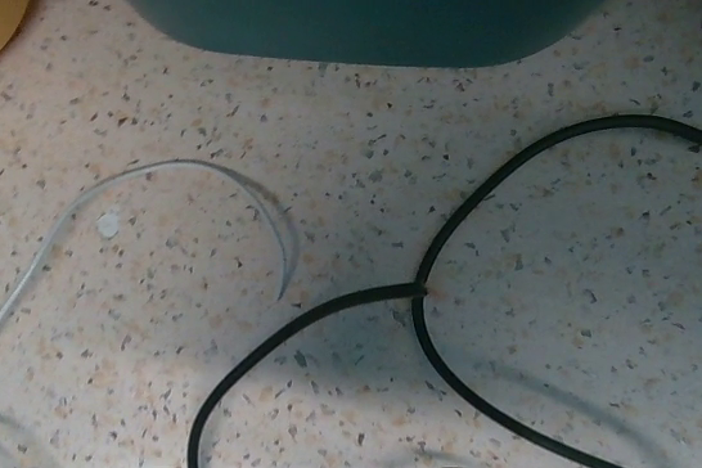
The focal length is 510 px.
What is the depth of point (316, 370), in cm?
14.9
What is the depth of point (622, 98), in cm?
14.0
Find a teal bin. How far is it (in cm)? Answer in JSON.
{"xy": [382, 30], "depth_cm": 11.2}
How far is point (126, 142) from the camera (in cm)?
15.4
